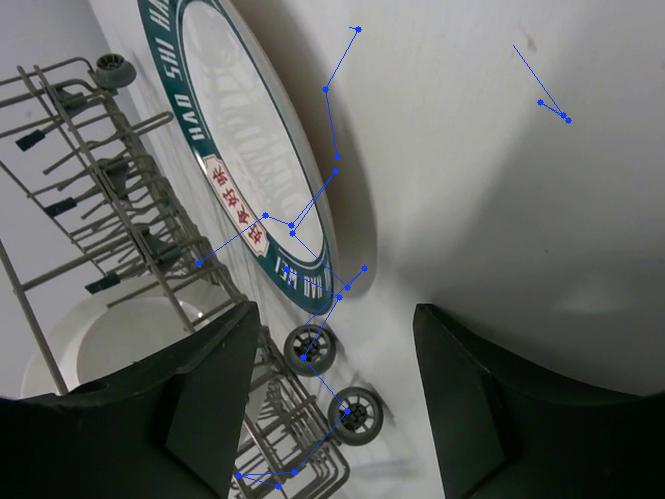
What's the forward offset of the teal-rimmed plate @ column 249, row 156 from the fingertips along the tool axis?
I'd say 10.4 centimetres.
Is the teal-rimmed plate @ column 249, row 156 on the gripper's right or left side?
left
